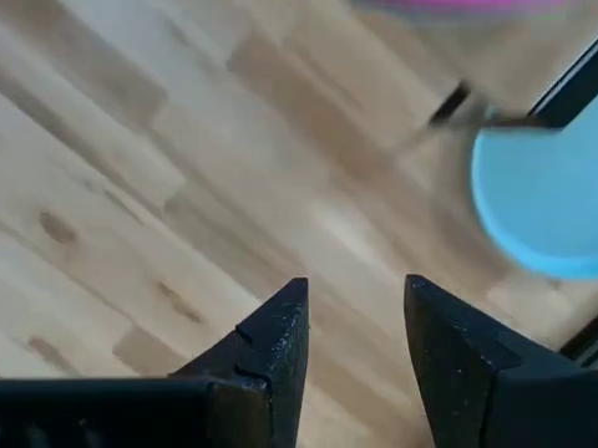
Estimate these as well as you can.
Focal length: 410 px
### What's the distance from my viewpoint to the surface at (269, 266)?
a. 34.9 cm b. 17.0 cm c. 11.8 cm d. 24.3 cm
a

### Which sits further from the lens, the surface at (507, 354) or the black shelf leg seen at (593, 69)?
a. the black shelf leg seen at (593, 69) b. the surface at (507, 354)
a

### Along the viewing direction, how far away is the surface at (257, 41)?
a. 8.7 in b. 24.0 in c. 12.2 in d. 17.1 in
c

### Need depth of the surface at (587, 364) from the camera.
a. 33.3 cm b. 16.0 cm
a

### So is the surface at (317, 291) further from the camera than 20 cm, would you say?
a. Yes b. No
a

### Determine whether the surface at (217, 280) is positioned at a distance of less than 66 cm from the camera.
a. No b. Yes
b

